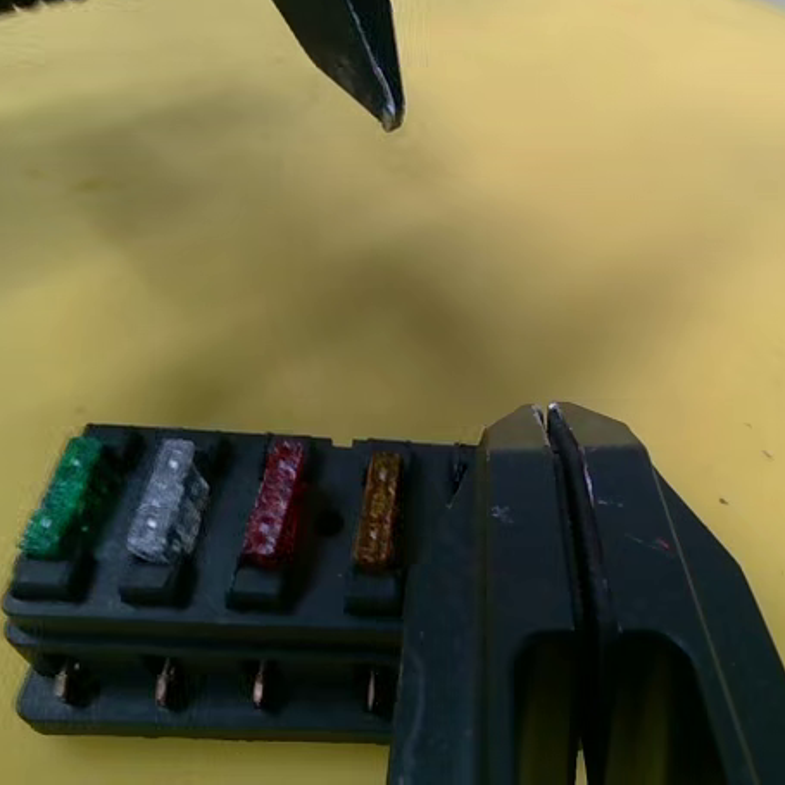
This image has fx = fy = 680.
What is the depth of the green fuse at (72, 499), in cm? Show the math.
Real span ≈ 2.0 cm
Opposite edges: (44, 557), (101, 443)
Apparent span = √((101 − 44)² + (557 − 443)²) = 127 px
Distance = focal length × real span / apparent span = 680 × 2.0 / 127 = 10.7 cm
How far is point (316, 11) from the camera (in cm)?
12.9
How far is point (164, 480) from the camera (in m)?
0.109
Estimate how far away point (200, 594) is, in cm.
10.4
